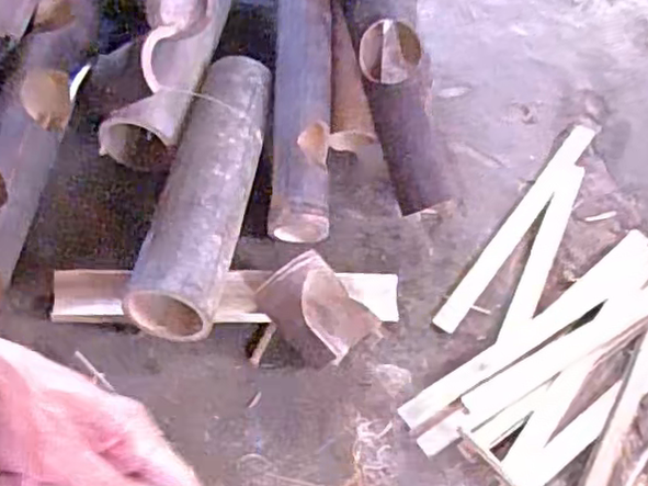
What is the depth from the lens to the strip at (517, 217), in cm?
82.4
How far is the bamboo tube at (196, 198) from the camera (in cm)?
73.0
